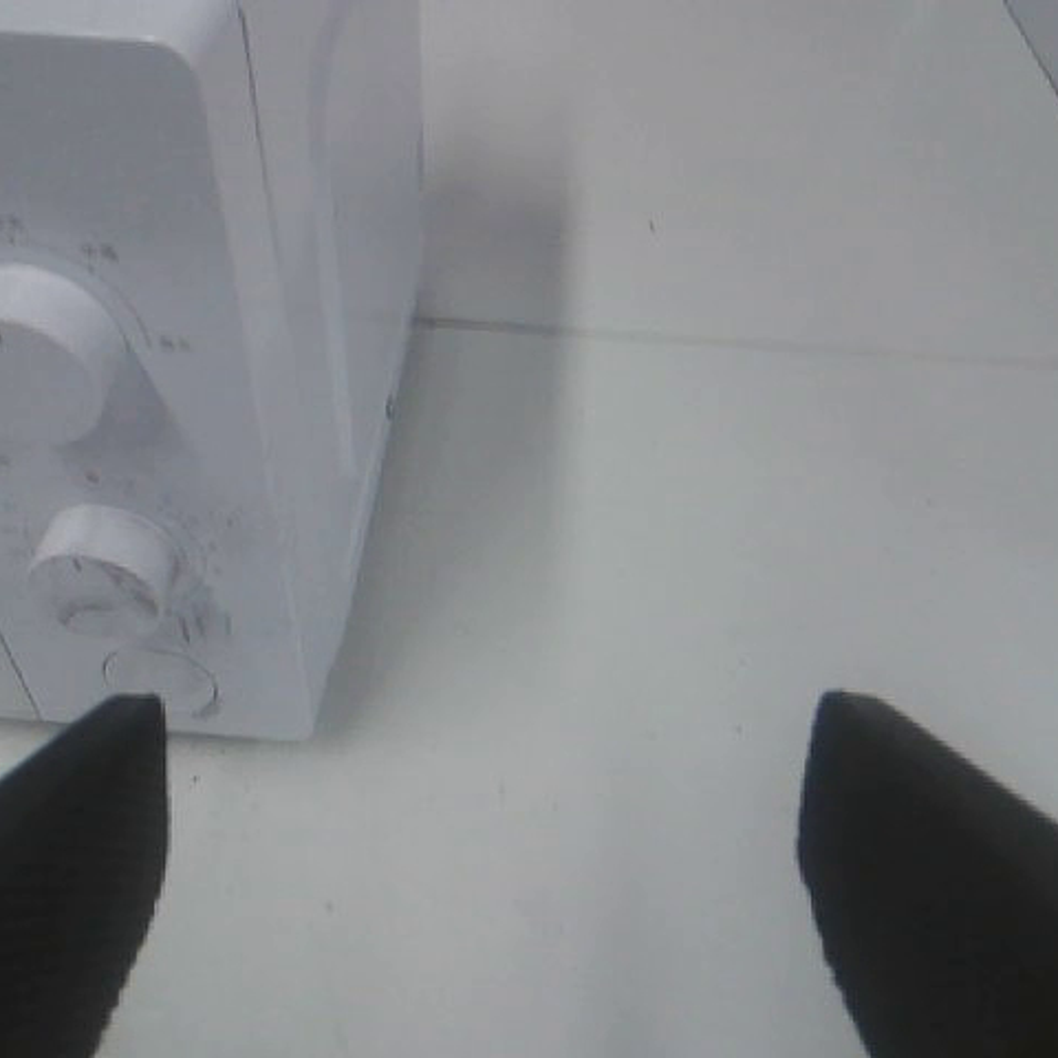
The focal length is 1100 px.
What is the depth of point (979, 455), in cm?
50.0
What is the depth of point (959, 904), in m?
0.089
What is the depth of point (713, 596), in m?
0.440
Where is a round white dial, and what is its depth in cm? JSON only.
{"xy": [31, 351], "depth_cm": 23.6}
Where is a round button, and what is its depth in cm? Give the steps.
Location: (164, 673)
Edge pixels: (109, 658), (214, 697)
Apparent span = sqrt((214 - 109)**2 + (697 - 658)**2) = 112 px
True span ~ 3.5 cm
Depth = focal length * true span / apparent span = 1100 * 3.5 / 112 = 34.4 cm
